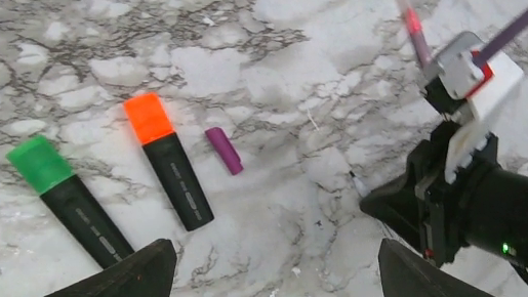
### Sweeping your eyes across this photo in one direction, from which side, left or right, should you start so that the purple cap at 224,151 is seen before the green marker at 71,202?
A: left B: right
B

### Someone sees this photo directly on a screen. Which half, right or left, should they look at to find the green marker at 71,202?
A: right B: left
B

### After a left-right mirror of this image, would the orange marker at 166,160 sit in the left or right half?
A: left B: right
B

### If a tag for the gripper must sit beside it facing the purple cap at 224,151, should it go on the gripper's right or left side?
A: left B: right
A

